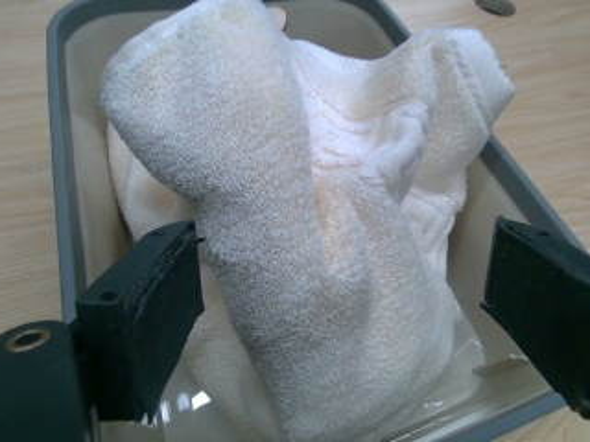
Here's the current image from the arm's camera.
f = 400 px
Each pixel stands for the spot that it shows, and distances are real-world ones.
The point at (198, 26) and the point at (284, 107) are four centimetres apart.
The camera is separated from the point at (319, 168) by fourteen centimetres.
Relative to the camera, the white towel located at (318, 242) sits at a depth of twelve centimetres.
Of the point at (198, 26) and the point at (507, 358), the one sitting further away is the point at (507, 358).
The estimated depth of the point at (284, 107) from the camera is twelve centimetres.
Of the point at (570, 41) and the point at (286, 203), the camera is closer to the point at (286, 203).
The distance from the camera to the point at (224, 402) is sixteen centimetres.
